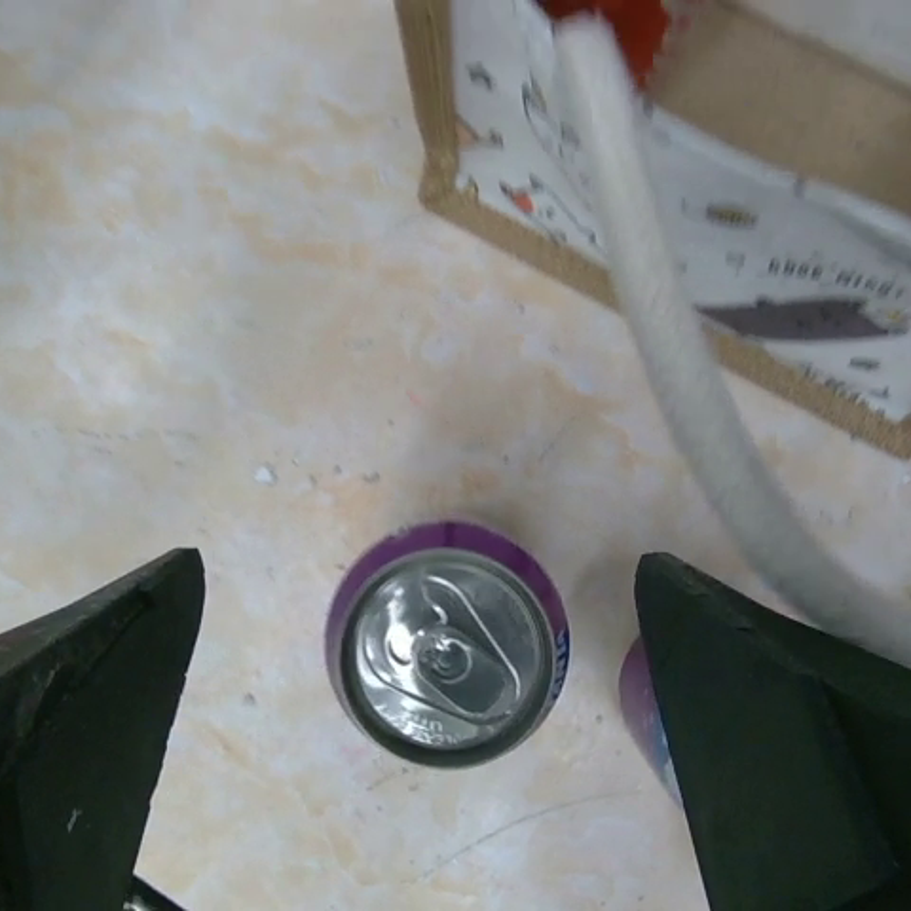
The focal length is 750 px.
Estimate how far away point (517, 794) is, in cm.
29.2
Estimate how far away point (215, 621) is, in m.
0.30
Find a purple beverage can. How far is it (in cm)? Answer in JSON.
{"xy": [446, 625], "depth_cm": 18.2}
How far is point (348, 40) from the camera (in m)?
0.30
